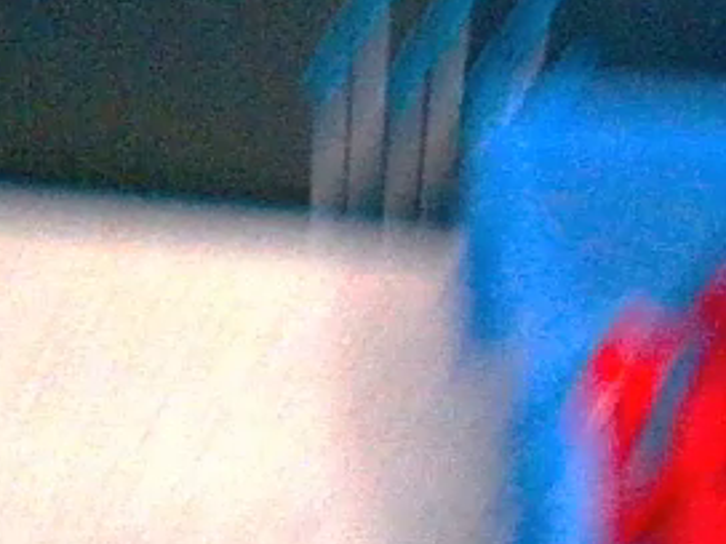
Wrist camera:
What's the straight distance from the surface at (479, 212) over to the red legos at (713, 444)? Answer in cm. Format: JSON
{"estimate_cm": 13.3}

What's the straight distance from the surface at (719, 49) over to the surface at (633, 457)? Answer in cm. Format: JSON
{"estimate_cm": 20.2}

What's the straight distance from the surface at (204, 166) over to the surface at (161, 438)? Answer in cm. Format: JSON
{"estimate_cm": 17.0}

